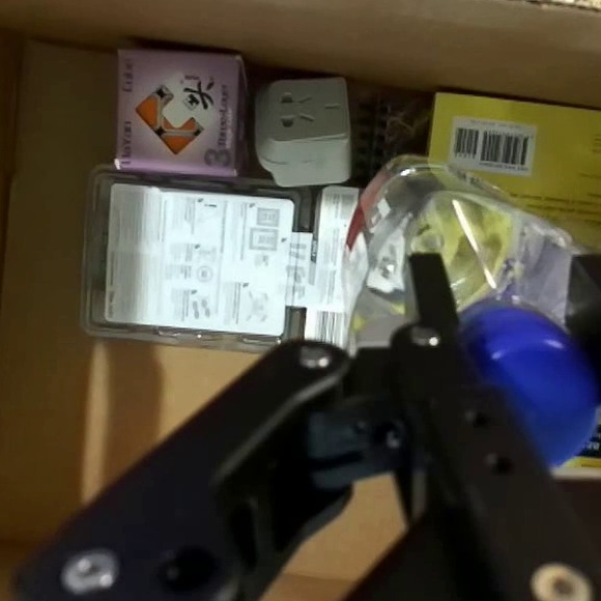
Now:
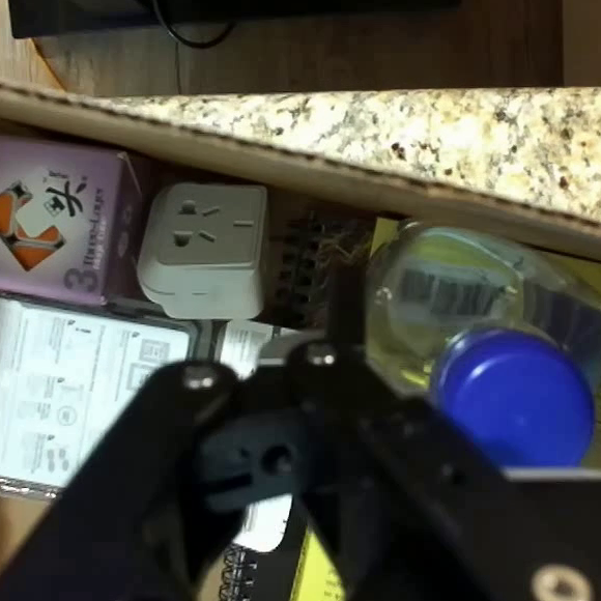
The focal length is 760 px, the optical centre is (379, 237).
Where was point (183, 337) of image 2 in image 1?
[290, 203]
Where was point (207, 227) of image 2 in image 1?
[305, 111]
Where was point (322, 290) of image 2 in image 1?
[393, 159]
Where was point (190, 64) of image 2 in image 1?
hidden
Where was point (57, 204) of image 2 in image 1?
[193, 100]
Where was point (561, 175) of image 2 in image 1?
hidden
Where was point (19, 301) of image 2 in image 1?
[160, 185]
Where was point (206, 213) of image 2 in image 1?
[302, 101]
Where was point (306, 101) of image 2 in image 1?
hidden
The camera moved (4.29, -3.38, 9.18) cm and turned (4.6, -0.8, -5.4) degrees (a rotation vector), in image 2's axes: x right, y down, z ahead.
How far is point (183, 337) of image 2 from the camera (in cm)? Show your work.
Same point in image 1: (290, 203)
Lens distortion: small
Without the rotation = (290, 203) rotated by (-4.6, 0.8, 5.4) degrees = (302, 256)
Shift in x = 302 - 183 = 119 px
Pixels from centre = 302 - 379 = -77 px
Depth = (focal length × move right - pixels from centre × move ahead) / shift = (760 × 4.29 - (-77) × 9.18) / 119 = (3260.4 - (-706.86)) / 119 = 3967.26 / 119 = 33.3 cm
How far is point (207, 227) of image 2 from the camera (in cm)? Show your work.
Same point in image 1: (305, 111)
Lens distortion: small
Without the rotation = (305, 111) rotated by (-4.6, 0.8, 5.4) degrees = (326, 167)
Shift in x = 326 - 207 = 119 px
Pixels from centre = 326 - 379 = -53 px
Depth = (focal length × move right - pixels from centre × move ahead) / shift = (760 × 4.29 - (-53) × 9.18) / 119 = (3260.4 - (-486.54)) / 119 = 3746.94 / 119 = 31.5 cm
